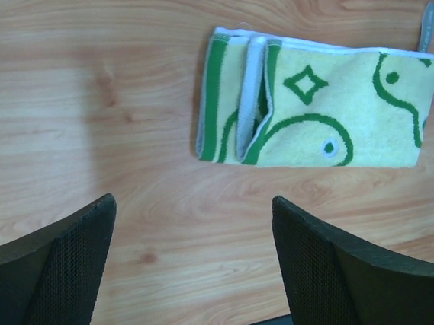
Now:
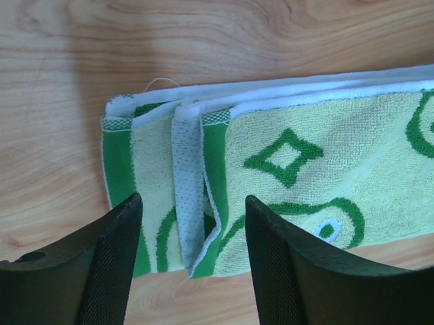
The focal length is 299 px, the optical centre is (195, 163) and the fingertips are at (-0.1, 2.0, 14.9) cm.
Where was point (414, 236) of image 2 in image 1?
[386, 166]
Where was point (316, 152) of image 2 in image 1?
[324, 83]
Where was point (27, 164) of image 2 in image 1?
[158, 59]
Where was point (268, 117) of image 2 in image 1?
[299, 54]
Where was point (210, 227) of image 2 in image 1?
[261, 119]
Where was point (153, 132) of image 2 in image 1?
[237, 51]
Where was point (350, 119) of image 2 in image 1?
[341, 67]
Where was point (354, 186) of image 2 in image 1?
[345, 115]
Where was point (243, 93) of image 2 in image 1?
[287, 38]
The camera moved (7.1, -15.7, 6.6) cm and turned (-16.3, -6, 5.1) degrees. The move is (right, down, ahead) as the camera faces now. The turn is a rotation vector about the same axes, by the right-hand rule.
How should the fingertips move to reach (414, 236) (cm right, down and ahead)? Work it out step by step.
Match in image 1: (386, 166)
Lens distortion: small
With the camera's turn undone = (386, 166) rotated by (16.3, 6, -5.1) degrees = (440, 54)
Disparity in y = 54 - 236 = -182 px
Pixels from centre = 54 - 163 = -109 px
Depth = (focal length * move down - pixels from centre * move ahead) / disparity = (299 * (-15.7) - (-109) * 6.6) / (-182) = (-4694.3 - (-719.4)) / (-182) = -3974.9 / (-182) = 21.8 cm
Right of the camera ≈ 16.2 cm
Down from the camera ≈ 5.4 cm
Offset = (right, down, depth) - fingertips = (16.2, 5.4, 21.8) - (-0.1, 2.0, 14.9) = (16.3, 3.4, 6.9) cm
Would the fingertips close on that exact spot? no
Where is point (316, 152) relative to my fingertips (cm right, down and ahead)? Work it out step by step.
Match in image 1: (324, 83)
Lens distortion: small
With the camera's turn undone = (324, 83) rotated by (16.3, 6, -5.1) degrees = (371, -43)
Disparity in y = -43 - 152 = -195 px
Pixels from centre = -43 - 163 = -206 px
Depth = (focal length * move down - pixels from centre * move ahead) / disparity = (299 * (-15.7) - (-206) * 6.6) / (-195) = (-4694.3 - (-1359.6)) / (-195) = -3334.7 / (-195) = 17.1 cm
Right of the camera = (x - centre x) * depth / focal length = (316 - 195) * 17.1 / 299 = 6.9 cm
Down from the camera = (y - centre y) * depth / focal length = (152 - 163) * 17.1 / 299 = -0.6 cm
Offset = (right, down, depth) - fingertips = (6.9, -0.6, 17.1) - (-0.1, 2.0, 14.9) = (7.0, -2.6, 2.2) cm
Would the fingertips close on that exact spot? no
